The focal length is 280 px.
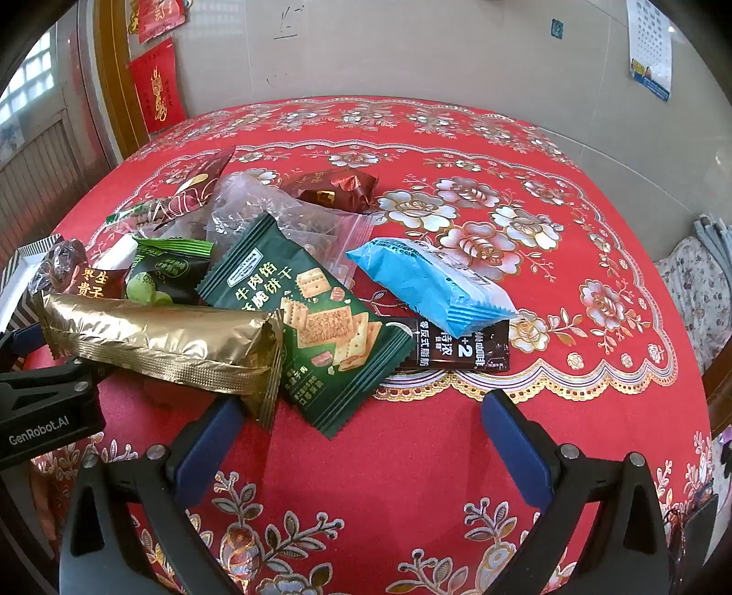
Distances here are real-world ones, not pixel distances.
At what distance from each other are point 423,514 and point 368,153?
0.981 feet

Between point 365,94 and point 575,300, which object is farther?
point 365,94

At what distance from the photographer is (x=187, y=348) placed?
8.6 centimetres

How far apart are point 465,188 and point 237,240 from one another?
195mm

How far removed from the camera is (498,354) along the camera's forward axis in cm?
11.9

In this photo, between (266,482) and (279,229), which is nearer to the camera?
(266,482)

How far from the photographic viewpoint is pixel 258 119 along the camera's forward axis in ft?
1.212

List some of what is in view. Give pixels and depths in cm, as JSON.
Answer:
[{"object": "black coffee sachet", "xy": [458, 350], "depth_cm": 11.8}, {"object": "dark-green cracker pack", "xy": [316, 330], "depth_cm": 11.0}, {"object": "blue packet", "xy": [430, 284], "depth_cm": 11.5}]

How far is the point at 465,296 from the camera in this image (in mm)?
103

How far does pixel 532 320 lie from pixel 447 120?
37.9cm

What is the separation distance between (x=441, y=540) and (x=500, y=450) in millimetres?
43

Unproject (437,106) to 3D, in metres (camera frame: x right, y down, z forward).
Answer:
(0.141, -0.386, 0.423)

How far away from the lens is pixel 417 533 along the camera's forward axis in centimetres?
8.1

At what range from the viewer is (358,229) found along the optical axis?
17.5 centimetres

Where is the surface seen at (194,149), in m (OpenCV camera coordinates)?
(-0.247, -0.234, 0.310)

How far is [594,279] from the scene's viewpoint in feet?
0.523

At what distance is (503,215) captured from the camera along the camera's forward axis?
19.9 centimetres

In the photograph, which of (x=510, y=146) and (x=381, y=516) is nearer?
(x=381, y=516)
